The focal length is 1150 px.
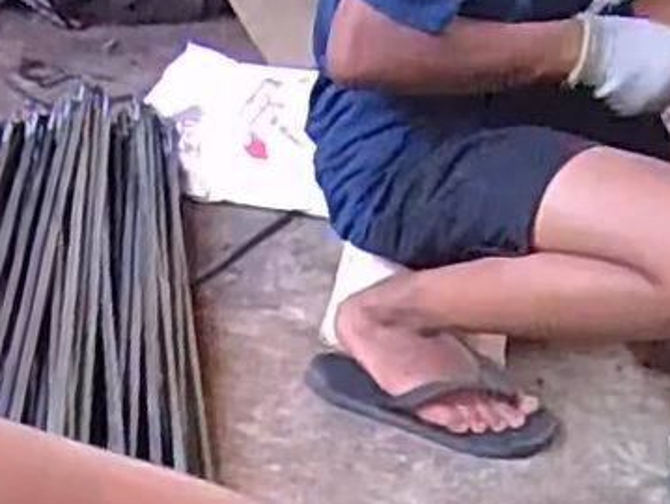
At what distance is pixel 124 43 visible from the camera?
2218mm

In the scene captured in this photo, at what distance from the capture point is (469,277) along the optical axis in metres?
1.139

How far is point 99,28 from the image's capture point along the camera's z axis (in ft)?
7.389

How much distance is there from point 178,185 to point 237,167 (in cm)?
10.8

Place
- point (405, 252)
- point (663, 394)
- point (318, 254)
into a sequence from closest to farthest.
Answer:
point (405, 252) → point (663, 394) → point (318, 254)

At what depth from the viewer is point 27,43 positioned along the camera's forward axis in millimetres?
2288

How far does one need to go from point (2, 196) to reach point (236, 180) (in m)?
0.339

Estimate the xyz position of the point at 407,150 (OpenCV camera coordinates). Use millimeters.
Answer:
(72, -101, 1142)

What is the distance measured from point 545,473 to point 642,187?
0.336m

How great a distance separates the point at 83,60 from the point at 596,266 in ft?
4.667

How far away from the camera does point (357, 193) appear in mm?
1204

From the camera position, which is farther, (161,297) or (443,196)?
(161,297)

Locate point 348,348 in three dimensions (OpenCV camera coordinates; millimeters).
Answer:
(14, 106, 1265)

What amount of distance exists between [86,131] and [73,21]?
2.262 feet

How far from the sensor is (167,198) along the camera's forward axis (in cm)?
159.7

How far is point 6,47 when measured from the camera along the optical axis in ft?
7.504

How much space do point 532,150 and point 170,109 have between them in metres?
0.823

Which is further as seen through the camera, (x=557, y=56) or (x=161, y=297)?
(x=161, y=297)

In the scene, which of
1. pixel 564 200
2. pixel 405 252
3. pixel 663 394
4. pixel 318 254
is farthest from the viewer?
pixel 318 254

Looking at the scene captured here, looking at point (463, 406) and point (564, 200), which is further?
point (463, 406)

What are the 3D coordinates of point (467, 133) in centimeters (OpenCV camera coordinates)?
(13.1, -11.7, 113.3)

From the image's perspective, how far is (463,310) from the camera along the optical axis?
44.89 inches

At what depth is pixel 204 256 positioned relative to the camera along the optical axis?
1.489m
